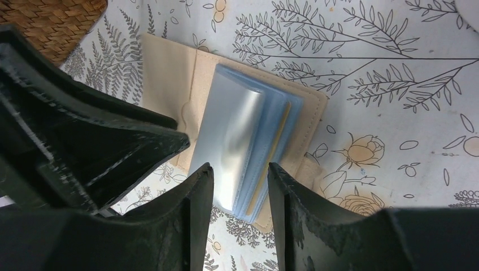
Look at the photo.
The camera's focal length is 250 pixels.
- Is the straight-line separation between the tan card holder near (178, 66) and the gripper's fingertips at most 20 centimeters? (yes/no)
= yes
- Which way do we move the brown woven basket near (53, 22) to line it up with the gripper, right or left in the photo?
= right
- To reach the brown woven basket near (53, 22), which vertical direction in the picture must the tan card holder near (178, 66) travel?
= up
